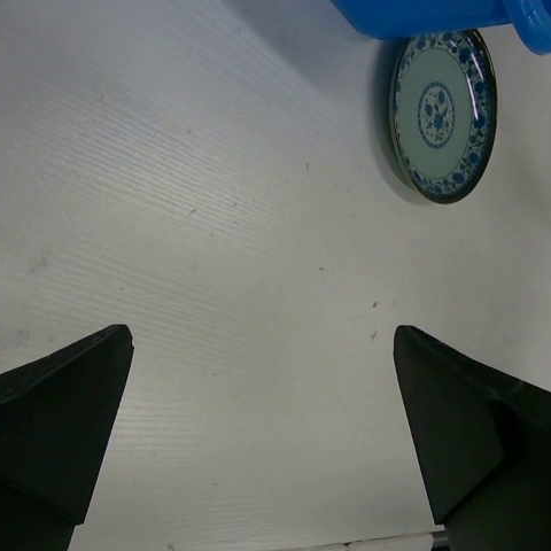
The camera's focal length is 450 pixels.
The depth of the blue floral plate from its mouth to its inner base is 1.1 cm.
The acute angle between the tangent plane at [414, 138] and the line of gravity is 86°.
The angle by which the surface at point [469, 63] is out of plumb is 72°.
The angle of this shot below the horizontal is 52°.
